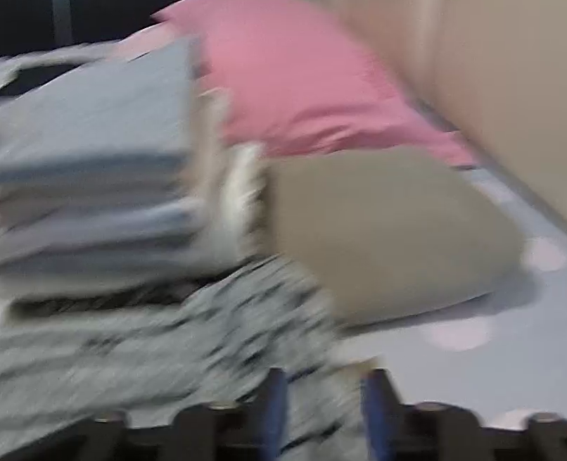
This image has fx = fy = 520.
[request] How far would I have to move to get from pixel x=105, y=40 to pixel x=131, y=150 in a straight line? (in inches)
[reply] 90.1 inches
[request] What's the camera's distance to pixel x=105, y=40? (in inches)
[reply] 92.8 inches
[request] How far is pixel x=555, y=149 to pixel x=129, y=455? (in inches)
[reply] 28.3 inches
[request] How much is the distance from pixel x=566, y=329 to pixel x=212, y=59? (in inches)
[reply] 26.7 inches
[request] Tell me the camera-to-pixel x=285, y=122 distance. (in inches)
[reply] 30.5 inches
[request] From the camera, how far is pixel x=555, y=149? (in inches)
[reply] 25.9 inches
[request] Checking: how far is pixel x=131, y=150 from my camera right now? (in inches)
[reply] 15.2 inches
